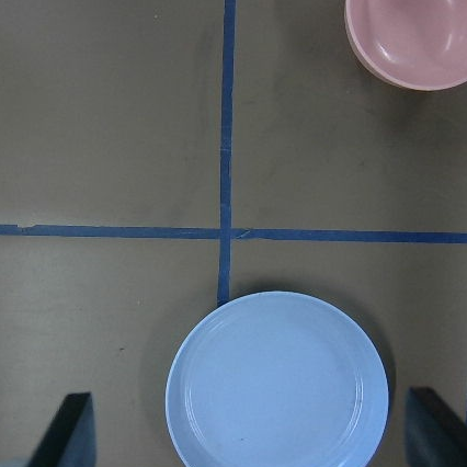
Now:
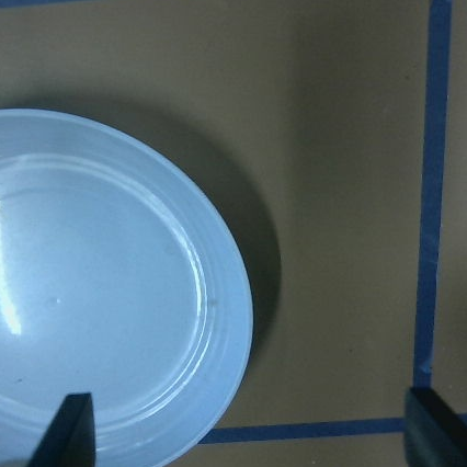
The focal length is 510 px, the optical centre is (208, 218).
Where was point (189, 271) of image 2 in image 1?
[348, 381]
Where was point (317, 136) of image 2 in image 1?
[419, 316]
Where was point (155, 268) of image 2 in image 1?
[329, 377]
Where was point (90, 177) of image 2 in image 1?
[306, 325]
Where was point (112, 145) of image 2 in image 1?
[325, 311]
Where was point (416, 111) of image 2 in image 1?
out of view
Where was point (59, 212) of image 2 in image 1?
[284, 342]
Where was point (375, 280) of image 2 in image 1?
[445, 396]
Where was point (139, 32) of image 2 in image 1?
[338, 257]
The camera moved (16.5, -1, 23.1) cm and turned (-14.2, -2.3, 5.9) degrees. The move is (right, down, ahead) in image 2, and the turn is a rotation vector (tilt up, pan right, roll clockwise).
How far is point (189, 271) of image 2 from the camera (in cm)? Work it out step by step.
Same point in image 1: (348, 381)
Lens distortion: small
With the camera's turn undone = (348, 381) rotated by (14.2, 2.3, -5.9) degrees = (373, 235)
Parallax in x = 373 − 189 = 184 px
Pixels from centre = 373 − 208 = 165 px
Depth = (focal length × move right − pixels from centre × move ahead) / parallax = (510 × 16.5 − 165 × 23.1) / 184 = (8415 − 3811.5) / 184 = 4603.5 / 184 = 25.0 cm
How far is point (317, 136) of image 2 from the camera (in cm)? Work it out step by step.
Same point in image 1: (419, 316)
Lens distortion: small
With the camera's turn undone = (419, 316) rotated by (14.2, 2.3, -5.9) degrees = (443, 166)
Parallax in x = 443 − 317 = 126 px
Pixels from centre = 443 − 208 = 235 px
Depth = (focal length × move right − pixels from centre × move ahead) / parallax = (510 × 16.5 − 235 × 23.1) / 126 = (8415 − 5428.5) / 126 = 2986.5 / 126 = 23.7 cm
